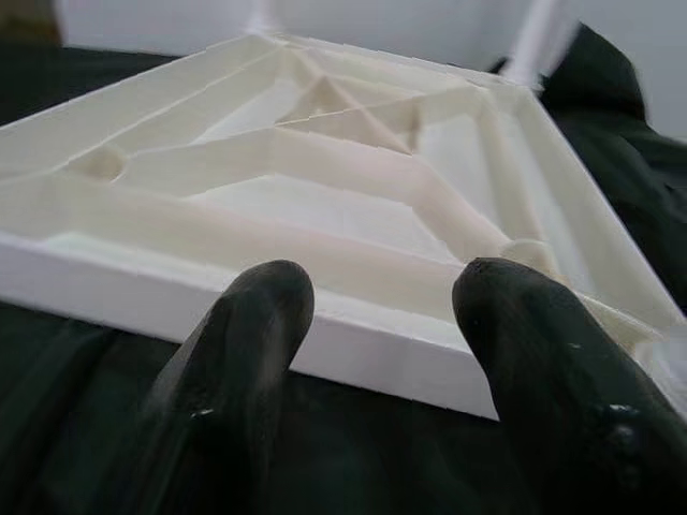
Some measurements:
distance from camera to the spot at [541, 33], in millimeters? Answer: It's roughly 422 millimeters from the lens.
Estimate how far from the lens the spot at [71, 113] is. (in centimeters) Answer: Maybe 19.6 centimeters.
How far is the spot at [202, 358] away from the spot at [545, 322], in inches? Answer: Close to 2.0 inches.
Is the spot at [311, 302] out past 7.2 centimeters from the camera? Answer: yep
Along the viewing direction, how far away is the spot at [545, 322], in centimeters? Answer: Estimated at 6.7 centimeters.
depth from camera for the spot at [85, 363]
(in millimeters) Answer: About 163 millimeters.
